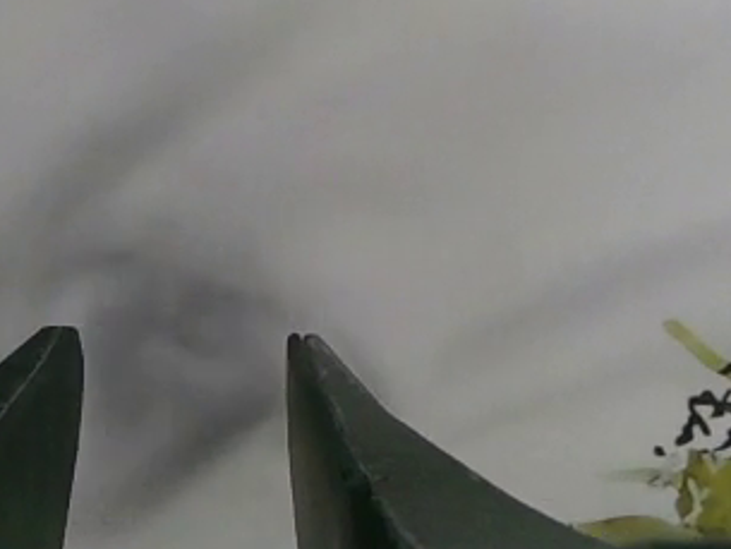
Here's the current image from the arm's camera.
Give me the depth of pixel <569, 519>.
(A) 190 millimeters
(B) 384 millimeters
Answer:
(A) 190 millimeters
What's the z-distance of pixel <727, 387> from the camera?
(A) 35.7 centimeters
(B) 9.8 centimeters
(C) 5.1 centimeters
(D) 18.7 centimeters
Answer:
(D) 18.7 centimeters
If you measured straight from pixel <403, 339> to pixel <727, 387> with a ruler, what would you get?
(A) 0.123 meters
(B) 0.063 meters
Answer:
(B) 0.063 meters
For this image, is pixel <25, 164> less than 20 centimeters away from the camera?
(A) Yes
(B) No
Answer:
(A) Yes
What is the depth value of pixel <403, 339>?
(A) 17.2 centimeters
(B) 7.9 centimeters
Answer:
(A) 17.2 centimeters
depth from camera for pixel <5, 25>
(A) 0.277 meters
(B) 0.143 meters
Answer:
(B) 0.143 meters
